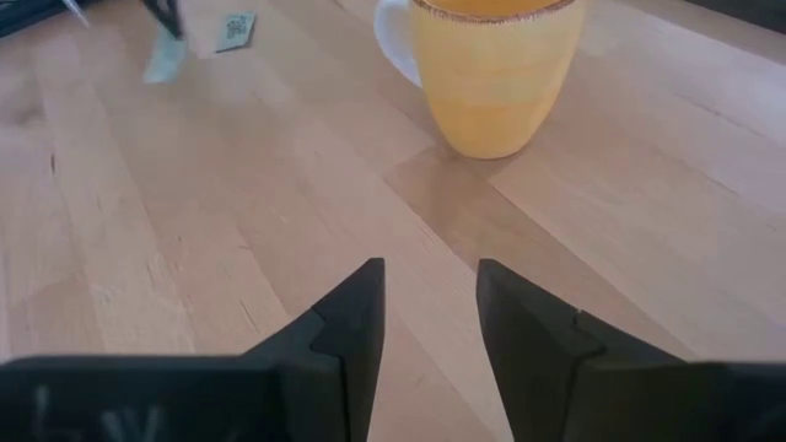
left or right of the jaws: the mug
Right.
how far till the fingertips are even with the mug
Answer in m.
0.098 m.
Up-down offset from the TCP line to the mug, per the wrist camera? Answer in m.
Up: 0.064 m.
